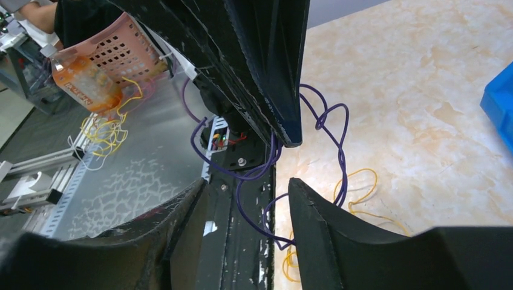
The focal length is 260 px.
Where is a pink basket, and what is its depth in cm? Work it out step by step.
Pixel: (120, 49)
Edge pixels: (96, 35), (126, 86)
Apparent size = √((126 − 96)² + (86 − 35)²) = 59 px
Real size ≈ 15.5 cm
Distance from the camera = focal length × real size ÷ apparent size = 260 × 15.5 ÷ 59 = 68.3 cm
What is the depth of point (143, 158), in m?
0.550
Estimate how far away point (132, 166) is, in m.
0.548
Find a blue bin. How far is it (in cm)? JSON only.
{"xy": [497, 98], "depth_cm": 27.6}
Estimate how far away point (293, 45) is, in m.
0.126
